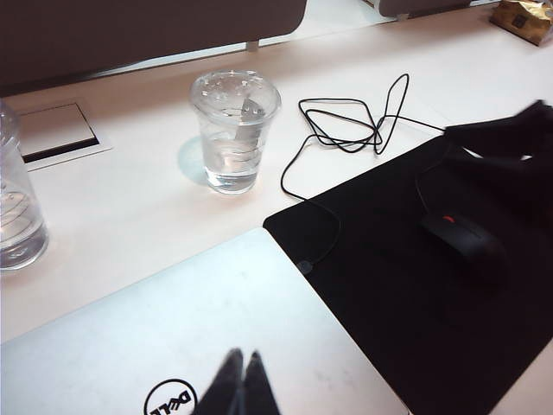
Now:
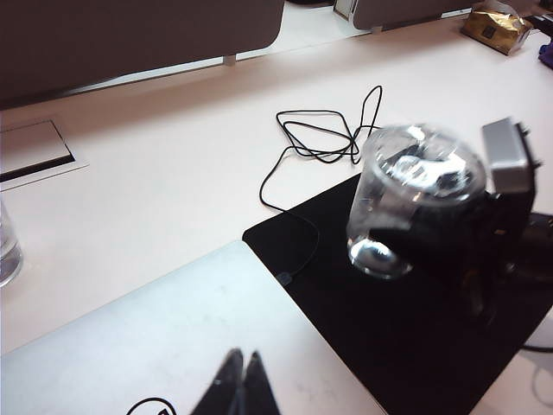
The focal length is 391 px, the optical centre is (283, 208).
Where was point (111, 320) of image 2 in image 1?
[134, 301]
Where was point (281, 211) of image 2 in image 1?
[302, 200]
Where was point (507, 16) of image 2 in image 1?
[540, 5]
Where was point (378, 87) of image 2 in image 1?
[405, 76]
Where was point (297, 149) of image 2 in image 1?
[319, 137]
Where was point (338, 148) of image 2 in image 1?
[361, 137]
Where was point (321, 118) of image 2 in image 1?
[344, 106]
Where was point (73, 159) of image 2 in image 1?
[97, 142]
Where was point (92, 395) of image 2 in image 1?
[115, 374]
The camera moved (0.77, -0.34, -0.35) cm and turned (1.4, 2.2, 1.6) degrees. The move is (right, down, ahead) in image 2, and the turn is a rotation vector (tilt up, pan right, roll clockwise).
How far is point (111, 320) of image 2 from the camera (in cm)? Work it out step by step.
Same point in image 1: (134, 301)
Lens distortion: small
With the camera's turn undone = (134, 301) rotated by (-1.4, -2.2, -1.6) degrees = (118, 317)
Disparity in x = 118 - 111 = 7 px, too small to triangulate
Depth ≈ 35.8 cm
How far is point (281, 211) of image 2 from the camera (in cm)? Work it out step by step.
Same point in image 1: (302, 200)
Lens distortion: small
With the camera's turn undone = (302, 200) rotated by (-1.4, -2.2, -1.6) degrees = (287, 209)
Disparity in x = 287 - 281 = 6 px, too small to triangulate
Depth ≈ 50.6 cm
